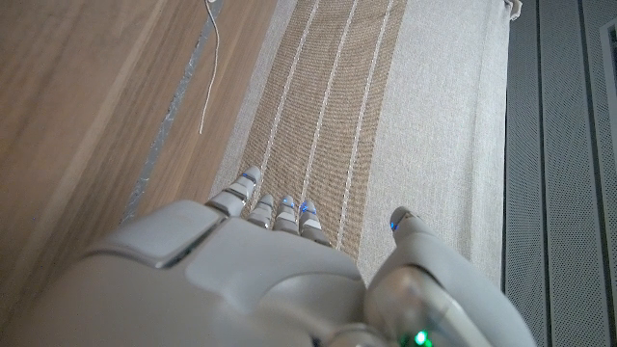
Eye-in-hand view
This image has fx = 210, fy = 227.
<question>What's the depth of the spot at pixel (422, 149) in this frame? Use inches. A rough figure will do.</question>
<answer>Depth: 24 inches.</answer>
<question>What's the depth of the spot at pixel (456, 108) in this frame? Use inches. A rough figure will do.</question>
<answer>Depth: 26 inches.</answer>
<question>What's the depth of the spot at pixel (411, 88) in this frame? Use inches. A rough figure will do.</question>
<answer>Depth: 25 inches.</answer>
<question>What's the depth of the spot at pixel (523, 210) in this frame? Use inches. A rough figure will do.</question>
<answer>Depth: 38 inches.</answer>
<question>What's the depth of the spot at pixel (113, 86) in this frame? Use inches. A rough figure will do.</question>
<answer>Depth: 6 inches.</answer>
